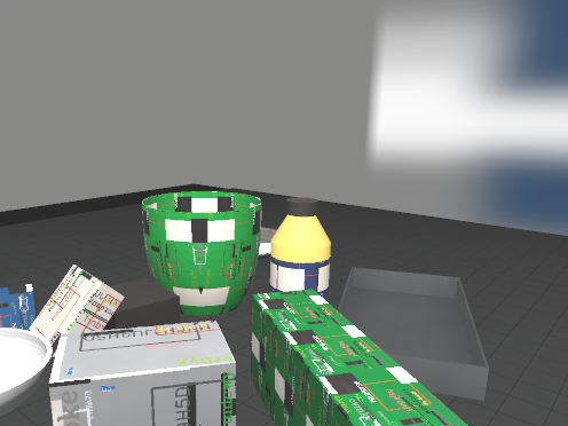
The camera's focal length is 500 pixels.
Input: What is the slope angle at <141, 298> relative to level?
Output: Roughly 0°
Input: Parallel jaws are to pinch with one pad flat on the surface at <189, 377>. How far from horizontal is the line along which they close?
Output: Roughly 0°
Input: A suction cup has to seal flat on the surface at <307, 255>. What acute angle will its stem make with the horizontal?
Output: Roughly 0°
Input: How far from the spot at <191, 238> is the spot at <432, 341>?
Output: Roughly 25 centimeters
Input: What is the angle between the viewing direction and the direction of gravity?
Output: Roughly 78°
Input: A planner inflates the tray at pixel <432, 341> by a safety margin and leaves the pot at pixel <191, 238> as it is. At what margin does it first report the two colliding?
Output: Roughly 10 centimeters
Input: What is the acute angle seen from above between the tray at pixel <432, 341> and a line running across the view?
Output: Roughly 77°
